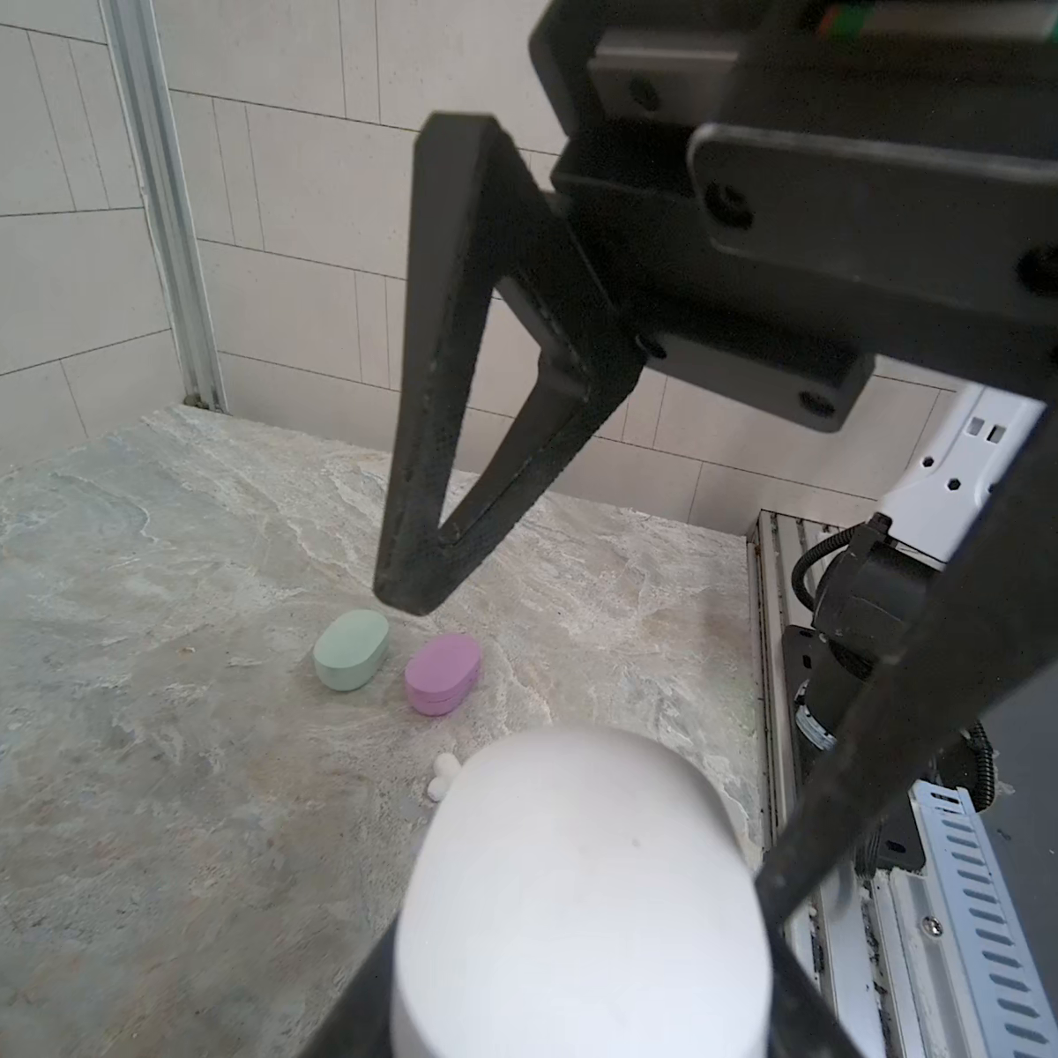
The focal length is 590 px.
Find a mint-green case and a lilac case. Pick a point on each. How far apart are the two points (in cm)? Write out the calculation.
Mint-green case: pixel (353, 649), depth ≈ 40.8 cm
Lilac case: pixel (443, 673), depth ≈ 39.6 cm
Gap across the image ≈ 6.6 cm
Depth gap = 40.8 - 39.6 = 1.2 cm
Total distance = sqrt(gap across the image^2 + depth gap^2) = sqrt(6.6^2 + 1.2^2) = 6.7 cm
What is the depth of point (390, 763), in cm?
35.8
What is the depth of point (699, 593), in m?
0.56
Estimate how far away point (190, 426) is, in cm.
68.7
